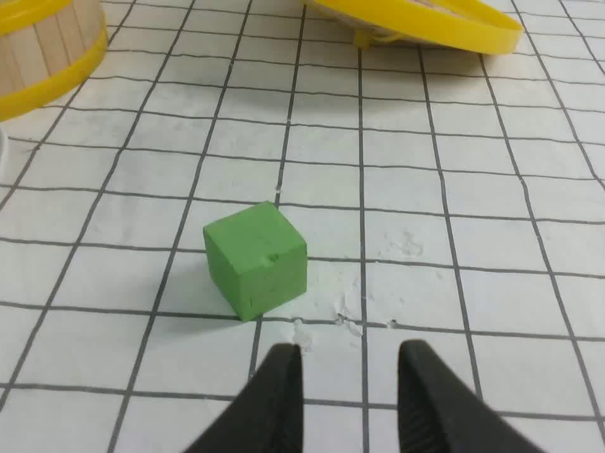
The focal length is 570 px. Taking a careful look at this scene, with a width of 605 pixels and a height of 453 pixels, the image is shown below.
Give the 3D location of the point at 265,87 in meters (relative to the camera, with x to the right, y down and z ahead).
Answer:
(-0.026, -0.099, 0.412)

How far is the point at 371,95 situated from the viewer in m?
0.407

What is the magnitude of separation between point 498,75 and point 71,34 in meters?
0.306

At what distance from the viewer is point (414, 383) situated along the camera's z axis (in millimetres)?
97

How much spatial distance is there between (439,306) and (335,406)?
0.073m

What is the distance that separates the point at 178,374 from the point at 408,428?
0.156 m

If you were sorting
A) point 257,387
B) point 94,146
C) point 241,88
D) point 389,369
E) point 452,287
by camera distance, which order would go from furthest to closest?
point 241,88, point 94,146, point 452,287, point 389,369, point 257,387

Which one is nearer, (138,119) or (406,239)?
(406,239)

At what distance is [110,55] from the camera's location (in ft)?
1.435

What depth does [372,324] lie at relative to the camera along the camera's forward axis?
0.859ft

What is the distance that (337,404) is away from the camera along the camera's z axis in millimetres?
232

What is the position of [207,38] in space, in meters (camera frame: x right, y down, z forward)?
(-0.075, -0.149, 0.461)

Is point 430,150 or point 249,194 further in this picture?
point 430,150

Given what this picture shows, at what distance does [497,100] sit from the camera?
0.406 m

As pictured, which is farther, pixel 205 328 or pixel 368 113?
pixel 368 113

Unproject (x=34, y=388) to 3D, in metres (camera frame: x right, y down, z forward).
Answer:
(-0.108, 0.066, 0.236)

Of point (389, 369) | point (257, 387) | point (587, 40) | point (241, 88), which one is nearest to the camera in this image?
point (257, 387)

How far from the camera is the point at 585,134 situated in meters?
0.379

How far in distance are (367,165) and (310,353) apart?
0.460 feet

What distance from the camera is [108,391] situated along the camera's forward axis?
23.5cm

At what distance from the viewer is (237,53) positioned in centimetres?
44.5

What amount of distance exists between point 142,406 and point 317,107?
236 mm

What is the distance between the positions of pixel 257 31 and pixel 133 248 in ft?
0.827
